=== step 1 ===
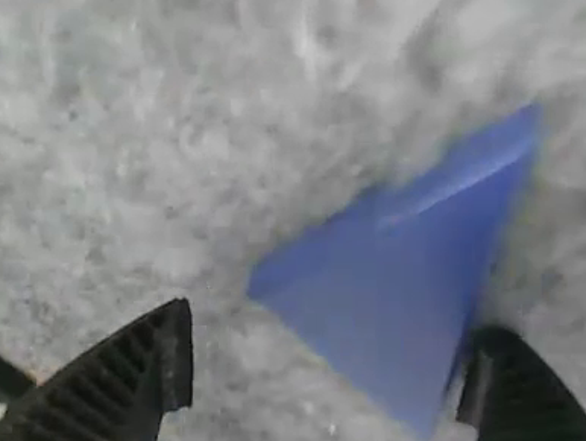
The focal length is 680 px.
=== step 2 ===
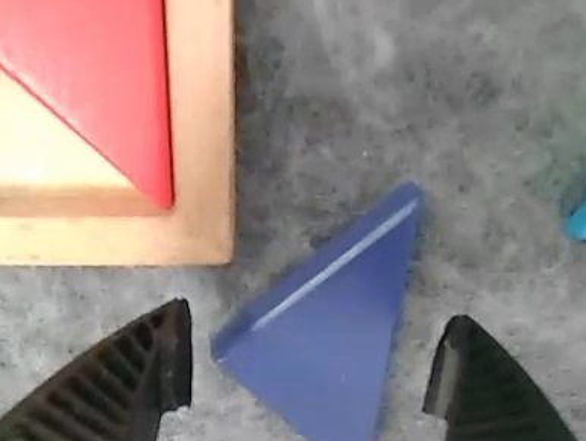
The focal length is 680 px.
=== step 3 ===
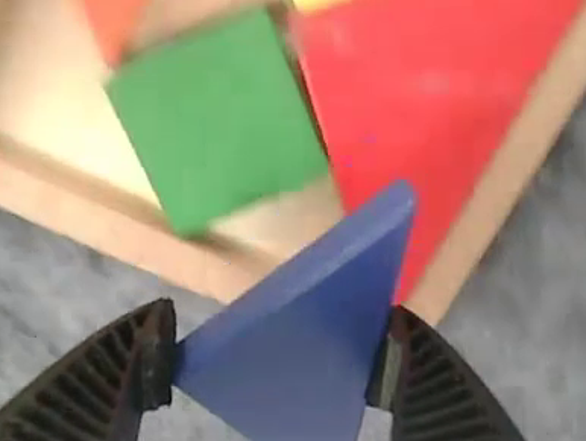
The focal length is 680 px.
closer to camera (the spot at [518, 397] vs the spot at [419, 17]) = The spot at [419, 17]
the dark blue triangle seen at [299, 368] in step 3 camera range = 116mm
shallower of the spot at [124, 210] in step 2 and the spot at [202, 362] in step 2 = The spot at [124, 210] in step 2
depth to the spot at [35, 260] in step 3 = 154mm
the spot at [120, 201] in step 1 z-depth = 109mm
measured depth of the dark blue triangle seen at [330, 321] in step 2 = 125mm
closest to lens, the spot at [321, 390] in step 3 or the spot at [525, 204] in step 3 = The spot at [321, 390] in step 3
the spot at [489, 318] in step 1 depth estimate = 114mm
